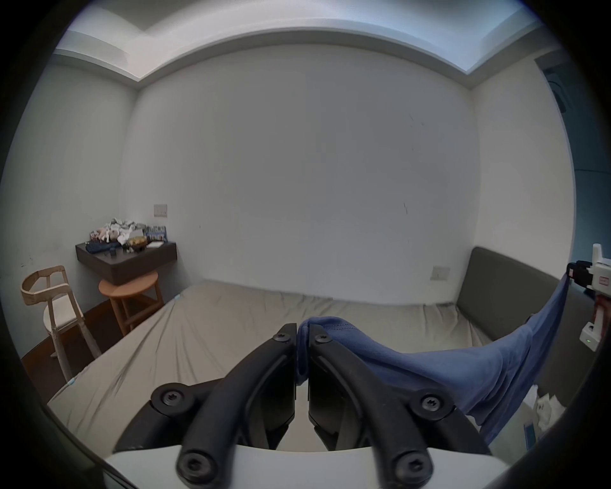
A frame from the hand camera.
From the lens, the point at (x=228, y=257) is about 1.171 meters away.
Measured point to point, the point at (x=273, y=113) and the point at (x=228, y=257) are 0.999 meters apart.
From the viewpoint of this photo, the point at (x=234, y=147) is 1.005 meters away.
